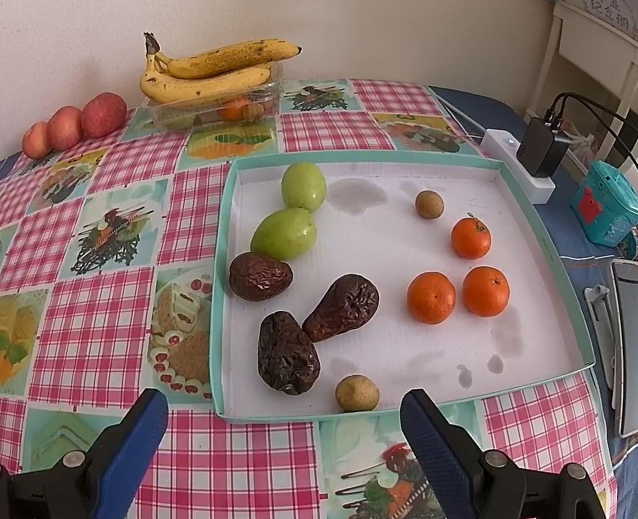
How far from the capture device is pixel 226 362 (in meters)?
0.202

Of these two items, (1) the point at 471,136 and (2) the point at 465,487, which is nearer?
(2) the point at 465,487

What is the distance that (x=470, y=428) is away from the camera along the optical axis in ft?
0.594

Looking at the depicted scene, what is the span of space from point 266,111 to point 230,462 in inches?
15.45

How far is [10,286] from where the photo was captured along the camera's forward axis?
23.7cm

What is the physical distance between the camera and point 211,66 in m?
0.356

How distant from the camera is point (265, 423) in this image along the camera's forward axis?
18.2cm

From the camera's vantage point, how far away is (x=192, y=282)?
24.5 cm

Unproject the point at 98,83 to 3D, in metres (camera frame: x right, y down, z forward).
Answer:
(-0.371, -0.334, 0.410)

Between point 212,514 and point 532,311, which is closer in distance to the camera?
point 212,514

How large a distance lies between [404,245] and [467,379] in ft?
0.394

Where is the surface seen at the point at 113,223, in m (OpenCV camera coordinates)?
(-0.212, -0.045, 0.288)

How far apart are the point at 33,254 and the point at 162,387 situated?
0.832ft

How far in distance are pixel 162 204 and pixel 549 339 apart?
0.388 metres

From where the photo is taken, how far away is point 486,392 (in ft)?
0.641

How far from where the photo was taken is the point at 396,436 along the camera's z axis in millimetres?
179

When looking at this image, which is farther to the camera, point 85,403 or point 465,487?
point 85,403

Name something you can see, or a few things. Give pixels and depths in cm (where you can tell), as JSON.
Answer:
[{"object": "power strip", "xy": [519, 168], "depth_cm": 32.5}, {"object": "teal toy", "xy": [608, 205]}, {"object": "small brown fruit", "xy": [357, 392], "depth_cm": 17.4}, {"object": "phone", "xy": [633, 344]}]
